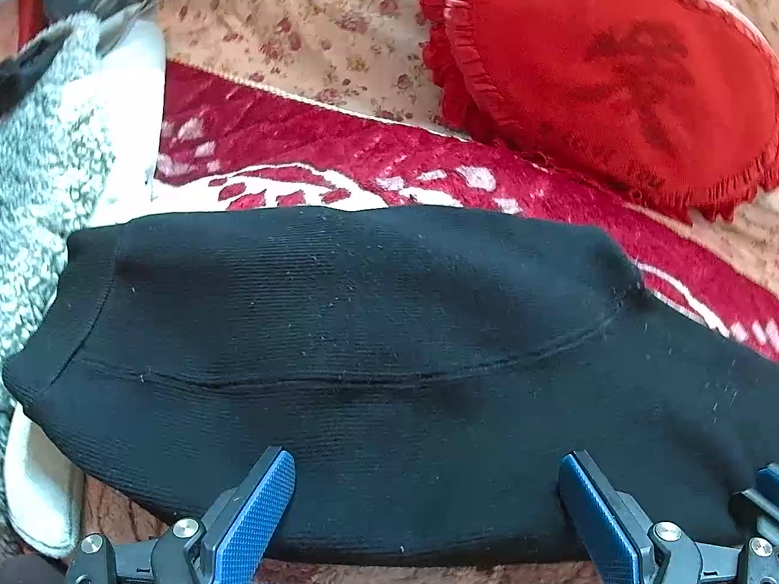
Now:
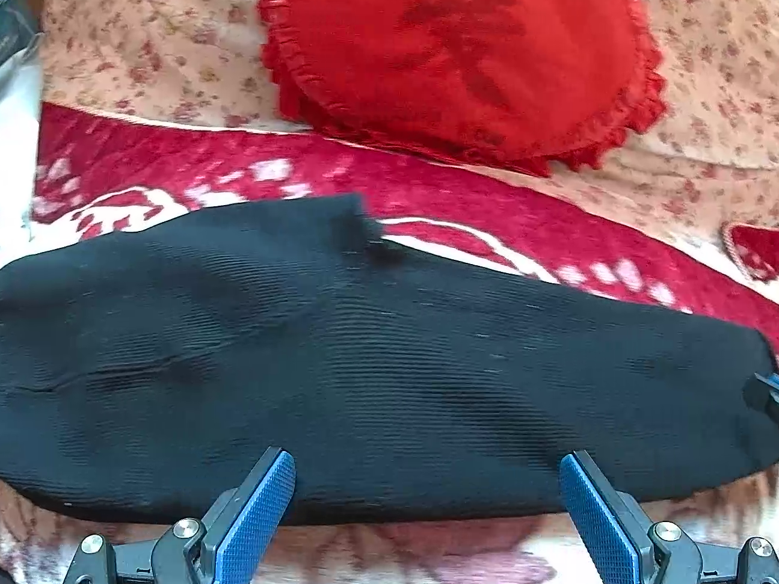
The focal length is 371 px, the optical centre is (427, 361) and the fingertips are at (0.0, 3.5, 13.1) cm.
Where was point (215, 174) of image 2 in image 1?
[404, 168]
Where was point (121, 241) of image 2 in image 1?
[330, 219]
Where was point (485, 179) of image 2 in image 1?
[657, 225]
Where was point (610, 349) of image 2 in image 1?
[775, 406]
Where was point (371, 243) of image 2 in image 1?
[632, 286]
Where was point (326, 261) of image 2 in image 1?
[593, 295]
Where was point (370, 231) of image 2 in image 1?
[633, 275]
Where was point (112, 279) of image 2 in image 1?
[320, 263]
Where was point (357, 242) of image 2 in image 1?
[619, 282]
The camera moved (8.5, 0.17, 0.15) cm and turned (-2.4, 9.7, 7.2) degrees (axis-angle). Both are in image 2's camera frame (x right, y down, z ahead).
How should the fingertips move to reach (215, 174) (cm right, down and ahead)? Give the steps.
Match in image 1: (404, 168)
Lens distortion: too large to triangulate
Depth by eye ≈ 21.2 cm
Right of the camera ≈ -15.4 cm
Down from the camera ≈ -13.6 cm
Offset = (right, down, depth) − fingertips = (-15.4, -13.6, 21.2) − (0.0, 3.5, 13.1) = (-15.4, -17.1, 8.1) cm
Between the fingers? no
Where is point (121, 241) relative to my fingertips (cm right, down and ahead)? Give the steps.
Match in image 1: (330, 219)
Lens distortion: too large to triangulate
Depth by eye ≈ 13.5 cm
Right of the camera ≈ -15.8 cm
Down from the camera ≈ -6.2 cm
Offset = (right, down, depth) − fingertips = (-15.8, -6.2, 13.5) − (0.0, 3.5, 13.1) = (-15.8, -9.7, 0.4) cm
Between the fingers? no
